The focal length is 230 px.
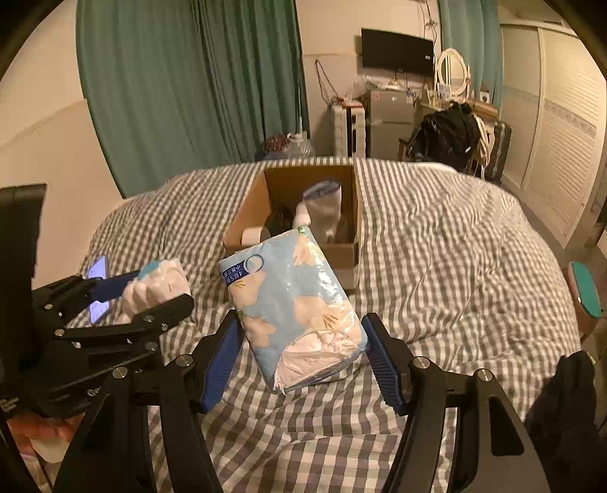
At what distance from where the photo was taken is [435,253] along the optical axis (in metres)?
0.390

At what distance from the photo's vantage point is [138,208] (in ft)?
1.898

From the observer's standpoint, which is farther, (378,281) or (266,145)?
(266,145)

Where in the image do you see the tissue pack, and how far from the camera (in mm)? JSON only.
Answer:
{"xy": [296, 303], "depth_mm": 103}

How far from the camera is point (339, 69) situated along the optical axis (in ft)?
5.446

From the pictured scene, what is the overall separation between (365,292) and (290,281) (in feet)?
0.875

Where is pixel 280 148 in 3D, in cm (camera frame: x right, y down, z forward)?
(-22.7, -106.3, 217.1)

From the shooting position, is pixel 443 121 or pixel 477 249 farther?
pixel 443 121

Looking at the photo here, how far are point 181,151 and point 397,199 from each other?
153.8 cm

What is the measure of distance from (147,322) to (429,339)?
317 mm

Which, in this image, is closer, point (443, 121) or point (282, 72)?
point (443, 121)

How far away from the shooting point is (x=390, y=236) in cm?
42.1

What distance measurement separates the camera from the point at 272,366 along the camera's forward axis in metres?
0.093

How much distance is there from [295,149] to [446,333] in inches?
66.69

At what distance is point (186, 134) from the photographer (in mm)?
1446

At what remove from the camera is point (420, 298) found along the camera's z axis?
1.085 feet

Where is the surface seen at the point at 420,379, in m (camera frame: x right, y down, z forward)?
(0.039, 0.042, 0.063)

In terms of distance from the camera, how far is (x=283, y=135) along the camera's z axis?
7.417 ft
